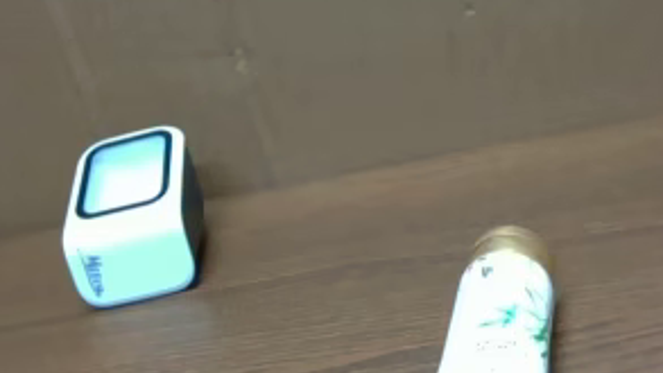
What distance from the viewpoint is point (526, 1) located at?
0.581 m

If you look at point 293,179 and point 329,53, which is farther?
point 293,179

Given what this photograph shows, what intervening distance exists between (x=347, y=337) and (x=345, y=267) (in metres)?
0.078

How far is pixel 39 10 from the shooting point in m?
0.624

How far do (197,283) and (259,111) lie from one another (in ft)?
0.585

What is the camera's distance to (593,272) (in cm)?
43.1

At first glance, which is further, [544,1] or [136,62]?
[136,62]

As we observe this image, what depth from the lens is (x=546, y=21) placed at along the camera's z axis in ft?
1.923

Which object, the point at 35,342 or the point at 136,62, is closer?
the point at 35,342

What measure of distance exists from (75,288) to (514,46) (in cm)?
40.2

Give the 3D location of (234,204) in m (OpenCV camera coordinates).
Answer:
(-0.087, 0.016, 0.656)

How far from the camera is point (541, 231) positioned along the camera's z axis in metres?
0.484

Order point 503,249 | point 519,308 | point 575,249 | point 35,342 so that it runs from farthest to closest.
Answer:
point 35,342
point 575,249
point 503,249
point 519,308

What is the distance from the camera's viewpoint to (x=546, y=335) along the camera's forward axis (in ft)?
1.120

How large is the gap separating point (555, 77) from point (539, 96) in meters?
0.019

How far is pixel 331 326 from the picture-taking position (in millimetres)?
447

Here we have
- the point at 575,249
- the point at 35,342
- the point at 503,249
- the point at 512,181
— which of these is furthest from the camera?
the point at 512,181

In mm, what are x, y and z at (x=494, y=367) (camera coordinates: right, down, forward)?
(70, 77, 314)

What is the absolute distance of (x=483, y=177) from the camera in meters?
0.580

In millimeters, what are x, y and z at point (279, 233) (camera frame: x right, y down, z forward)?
(-41, 37, 576)

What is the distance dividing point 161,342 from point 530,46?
36.6cm

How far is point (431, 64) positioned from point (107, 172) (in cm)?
27.5

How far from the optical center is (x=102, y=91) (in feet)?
2.136
